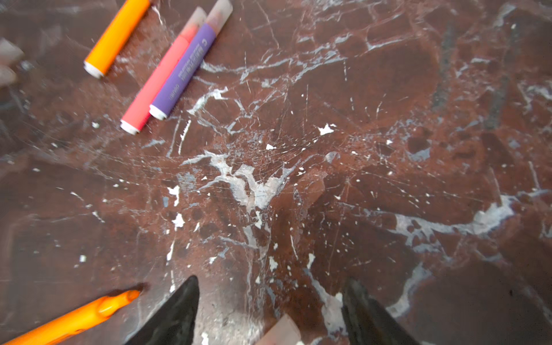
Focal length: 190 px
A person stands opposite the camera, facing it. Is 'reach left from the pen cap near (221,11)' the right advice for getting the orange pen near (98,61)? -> no
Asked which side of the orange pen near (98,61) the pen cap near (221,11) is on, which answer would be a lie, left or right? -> left
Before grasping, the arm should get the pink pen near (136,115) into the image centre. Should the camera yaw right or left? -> left
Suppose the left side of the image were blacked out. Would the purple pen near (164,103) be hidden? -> yes
